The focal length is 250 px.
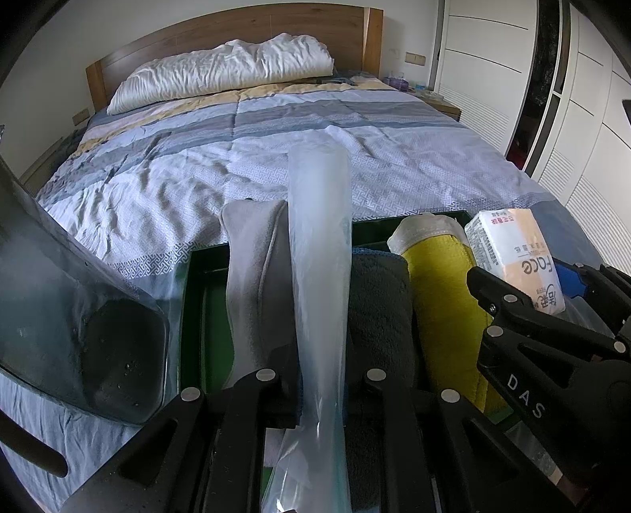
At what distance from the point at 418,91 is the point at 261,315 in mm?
1720

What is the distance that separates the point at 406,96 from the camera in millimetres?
767

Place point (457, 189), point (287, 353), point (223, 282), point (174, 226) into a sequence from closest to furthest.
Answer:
point (287, 353) < point (223, 282) < point (174, 226) < point (457, 189)

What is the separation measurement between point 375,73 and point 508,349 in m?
1.64

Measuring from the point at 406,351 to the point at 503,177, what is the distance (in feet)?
1.51

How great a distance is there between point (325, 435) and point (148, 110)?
125.4cm

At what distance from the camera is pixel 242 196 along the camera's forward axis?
0.31 metres

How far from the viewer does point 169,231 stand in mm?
272

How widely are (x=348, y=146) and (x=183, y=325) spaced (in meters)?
0.38

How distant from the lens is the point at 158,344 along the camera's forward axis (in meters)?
0.18

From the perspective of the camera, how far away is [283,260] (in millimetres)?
164

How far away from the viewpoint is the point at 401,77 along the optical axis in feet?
4.22

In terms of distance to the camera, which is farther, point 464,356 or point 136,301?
point 136,301

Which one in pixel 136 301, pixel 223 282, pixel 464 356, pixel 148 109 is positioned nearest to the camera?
pixel 464 356

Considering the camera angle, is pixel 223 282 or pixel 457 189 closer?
pixel 223 282

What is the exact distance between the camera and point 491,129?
1018mm

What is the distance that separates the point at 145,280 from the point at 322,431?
251mm

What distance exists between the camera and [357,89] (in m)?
0.81

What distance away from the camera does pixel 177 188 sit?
1.109 ft

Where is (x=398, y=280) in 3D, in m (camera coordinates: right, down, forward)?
(0.052, 0.015, 0.150)

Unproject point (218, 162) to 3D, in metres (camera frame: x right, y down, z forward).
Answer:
(-0.170, -0.167, 0.390)

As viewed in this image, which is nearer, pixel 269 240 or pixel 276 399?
pixel 276 399

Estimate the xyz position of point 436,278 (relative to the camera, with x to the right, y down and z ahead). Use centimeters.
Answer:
(9.2, 1.6, 17.4)
